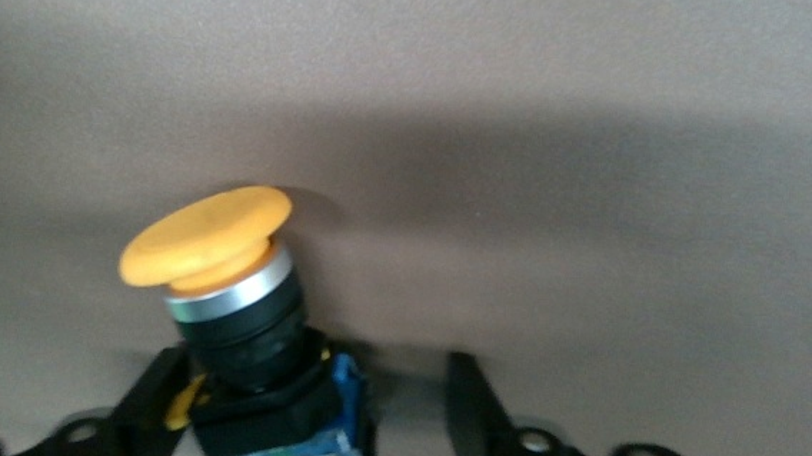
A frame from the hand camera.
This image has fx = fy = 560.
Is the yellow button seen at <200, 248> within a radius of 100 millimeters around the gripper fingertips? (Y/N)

Y.

